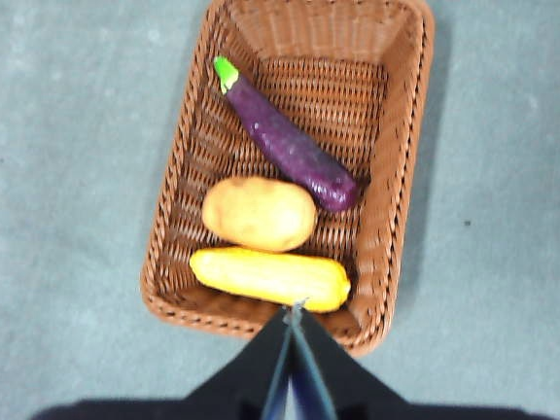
Operator: Width of the potato at pixel (256,213) please.
[A] 30 millimeters [B] 180 millimeters [C] 54 millimeters [D] 99 millimeters
Robot: C
